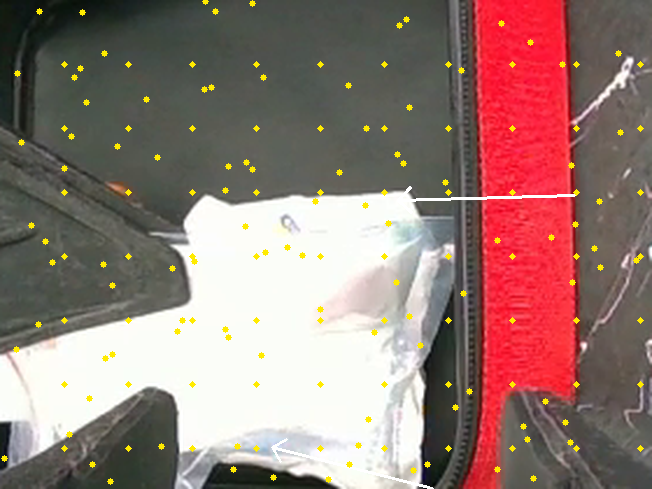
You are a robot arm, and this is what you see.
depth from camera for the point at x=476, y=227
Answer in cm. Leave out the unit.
21.8
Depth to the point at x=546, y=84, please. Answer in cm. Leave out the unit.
26.9
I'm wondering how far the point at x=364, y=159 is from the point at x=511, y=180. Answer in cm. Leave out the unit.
9.7
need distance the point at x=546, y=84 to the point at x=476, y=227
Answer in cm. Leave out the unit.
7.2
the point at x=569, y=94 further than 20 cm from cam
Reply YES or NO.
YES
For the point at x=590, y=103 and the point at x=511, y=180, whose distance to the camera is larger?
point at x=590, y=103
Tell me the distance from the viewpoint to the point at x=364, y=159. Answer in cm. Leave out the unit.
32.7
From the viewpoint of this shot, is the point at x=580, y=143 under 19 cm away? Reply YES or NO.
NO
